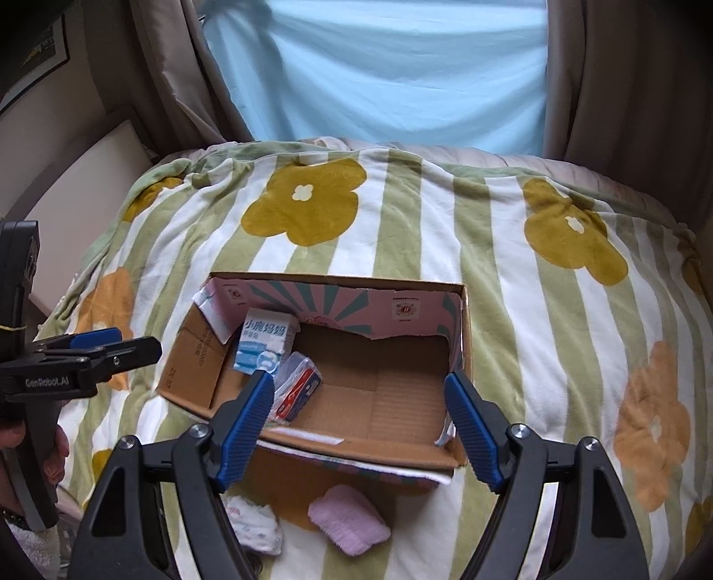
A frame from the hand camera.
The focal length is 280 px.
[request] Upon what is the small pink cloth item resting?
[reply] On the striped blanket
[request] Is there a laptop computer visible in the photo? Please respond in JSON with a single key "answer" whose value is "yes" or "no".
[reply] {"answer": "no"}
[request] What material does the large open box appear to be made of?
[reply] Cardboard
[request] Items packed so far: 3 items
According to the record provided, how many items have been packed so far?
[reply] 3 items
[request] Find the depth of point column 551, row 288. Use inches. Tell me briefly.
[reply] 12.8 inches or so.
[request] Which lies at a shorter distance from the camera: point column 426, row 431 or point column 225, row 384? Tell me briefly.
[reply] Point column 426, row 431 is closer.
